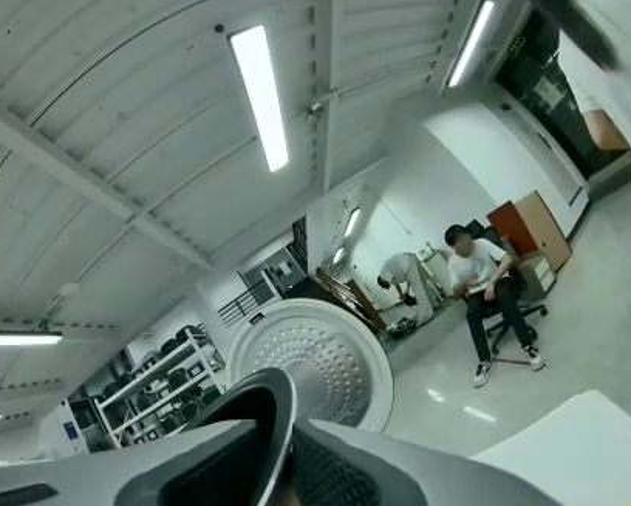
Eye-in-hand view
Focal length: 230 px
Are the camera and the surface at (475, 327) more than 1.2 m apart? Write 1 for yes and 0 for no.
1
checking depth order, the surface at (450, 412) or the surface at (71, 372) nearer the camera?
The surface at (450, 412).
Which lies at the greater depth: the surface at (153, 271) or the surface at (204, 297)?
The surface at (204, 297).
